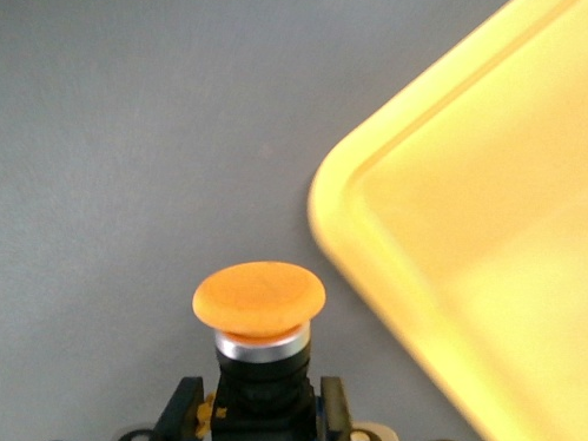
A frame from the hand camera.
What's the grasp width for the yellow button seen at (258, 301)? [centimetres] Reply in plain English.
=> The yellow button seen at (258, 301) is approximately 3.8 centimeters in width.
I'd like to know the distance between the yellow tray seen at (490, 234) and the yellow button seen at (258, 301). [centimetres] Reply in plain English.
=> Going straight from the yellow tray seen at (490, 234) to the yellow button seen at (258, 301) covers 17.3 centimeters.
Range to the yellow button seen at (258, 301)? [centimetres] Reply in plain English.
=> Along the camera's viewing axis, the yellow button seen at (258, 301) is 12.5 centimeters out.
